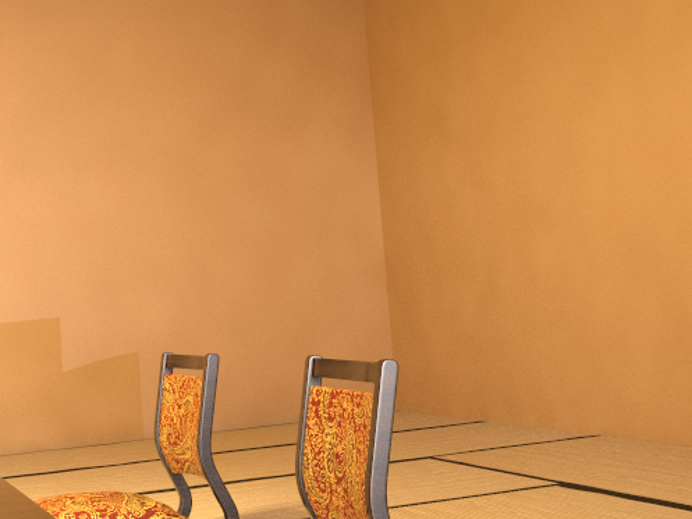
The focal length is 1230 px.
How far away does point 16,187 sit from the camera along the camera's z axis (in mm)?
6337

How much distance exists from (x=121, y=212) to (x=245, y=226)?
707 millimetres

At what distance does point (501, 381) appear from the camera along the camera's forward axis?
6066 millimetres

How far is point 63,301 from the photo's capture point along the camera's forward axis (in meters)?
6.40

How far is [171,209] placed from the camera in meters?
6.67

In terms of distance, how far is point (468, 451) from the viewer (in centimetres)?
511

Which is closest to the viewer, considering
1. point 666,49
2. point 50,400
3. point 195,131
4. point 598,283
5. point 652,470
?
point 652,470

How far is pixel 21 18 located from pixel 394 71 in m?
2.04

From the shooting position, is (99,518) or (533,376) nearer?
(99,518)

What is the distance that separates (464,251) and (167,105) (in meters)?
1.80

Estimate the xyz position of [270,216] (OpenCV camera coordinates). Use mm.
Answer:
(-422, -241, 6901)

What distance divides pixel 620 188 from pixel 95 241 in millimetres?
2785

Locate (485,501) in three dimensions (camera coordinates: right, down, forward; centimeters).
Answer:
(43, 75, 388)

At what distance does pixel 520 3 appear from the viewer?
5732 mm

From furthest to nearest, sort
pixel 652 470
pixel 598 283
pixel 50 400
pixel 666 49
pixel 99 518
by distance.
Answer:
1. pixel 50 400
2. pixel 598 283
3. pixel 666 49
4. pixel 652 470
5. pixel 99 518

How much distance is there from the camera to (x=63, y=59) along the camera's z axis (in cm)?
649

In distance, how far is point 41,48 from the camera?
6.44 m

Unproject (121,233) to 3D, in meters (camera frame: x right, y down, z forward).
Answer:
(-1.20, -0.14, 6.55)

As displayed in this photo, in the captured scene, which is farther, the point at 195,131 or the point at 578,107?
the point at 195,131

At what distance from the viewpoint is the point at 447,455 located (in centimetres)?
503

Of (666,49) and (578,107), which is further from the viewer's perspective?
(578,107)

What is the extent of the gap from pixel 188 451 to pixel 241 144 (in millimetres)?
3601

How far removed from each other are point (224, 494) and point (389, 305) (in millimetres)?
3938
